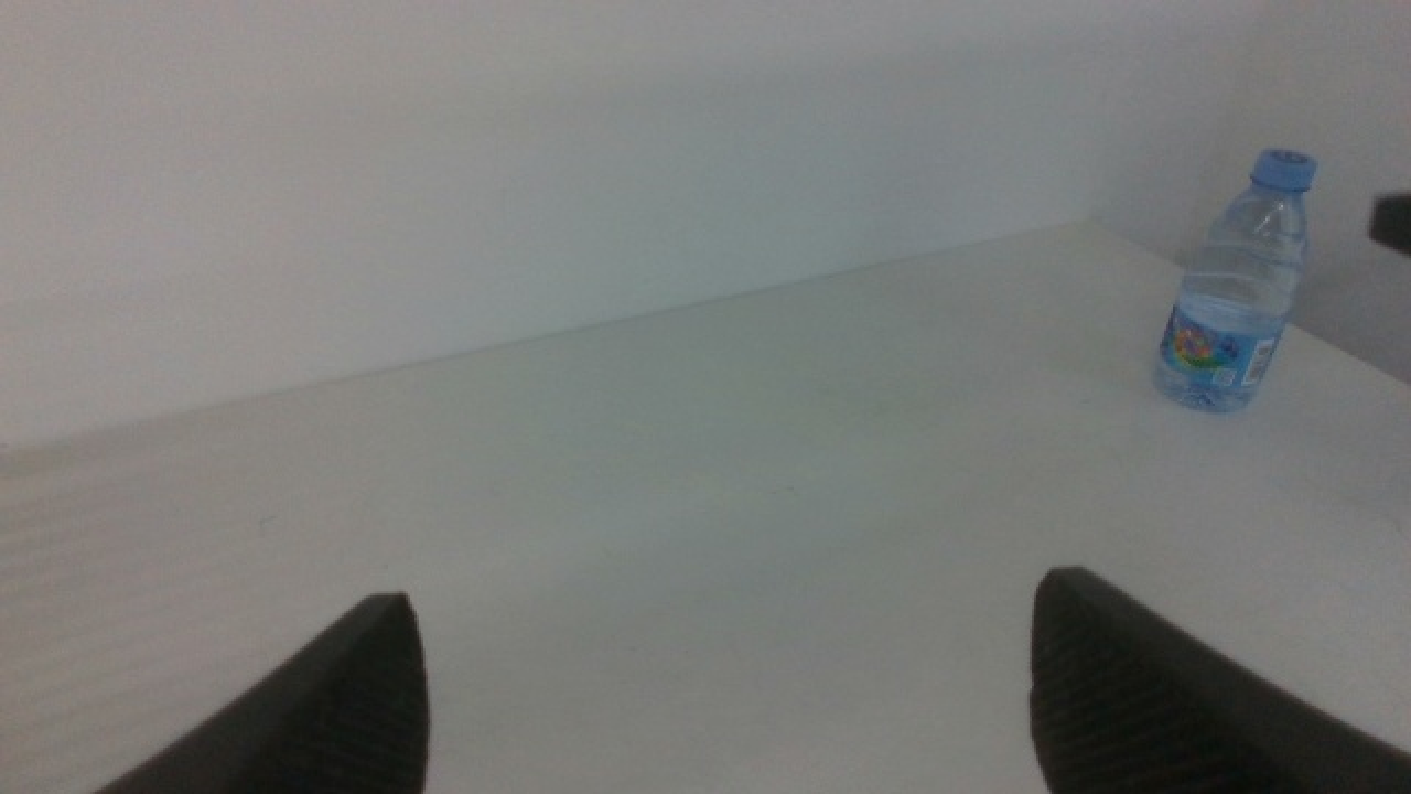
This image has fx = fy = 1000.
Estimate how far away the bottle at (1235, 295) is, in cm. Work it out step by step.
True size ≈ 16.3 cm
Endpoints: (1197, 407), (1286, 151)
Size in pixels = sqrt((1286 - 1197)^2 + (407 - 151)^2) = 271 px
Depth = focal length * true size / size in pixels = 1000 * 16.3 / 271 = 60.1 cm
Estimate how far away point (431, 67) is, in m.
0.56
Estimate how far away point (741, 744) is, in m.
0.43
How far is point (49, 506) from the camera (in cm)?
55.3
